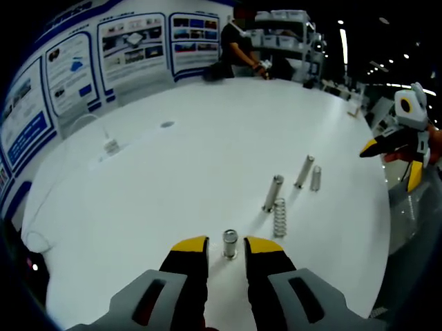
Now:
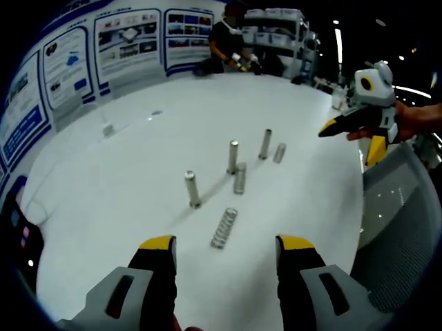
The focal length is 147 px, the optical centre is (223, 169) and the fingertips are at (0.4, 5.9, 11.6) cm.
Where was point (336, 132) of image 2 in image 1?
[376, 153]
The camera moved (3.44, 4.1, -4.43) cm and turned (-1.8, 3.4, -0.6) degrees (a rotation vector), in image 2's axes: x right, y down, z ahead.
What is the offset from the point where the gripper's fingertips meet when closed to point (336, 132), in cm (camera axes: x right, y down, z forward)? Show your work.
In image 1: (376, 153)
Lens distortion: too large to triangulate
Depth ≈ 21.3 cm
Right of the camera ≈ 21.6 cm
Down from the camera ≈ -7.0 cm
From the fingertips = (right, down, depth) − fingertips = (21.6, -7.0, 21.3) − (0.4, 5.9, 11.6) = (21.2, -12.9, 9.7) cm
Would the fingertips close on that exact spot? no
